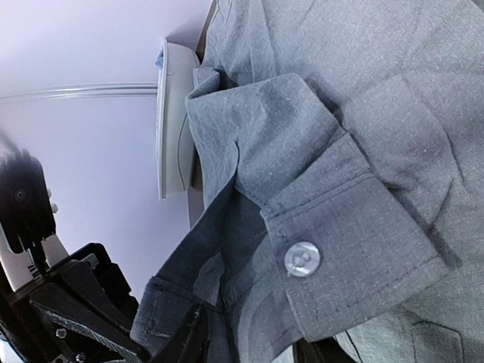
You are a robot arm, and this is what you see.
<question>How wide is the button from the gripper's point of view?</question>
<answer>13mm</answer>
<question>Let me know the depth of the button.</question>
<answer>83mm</answer>
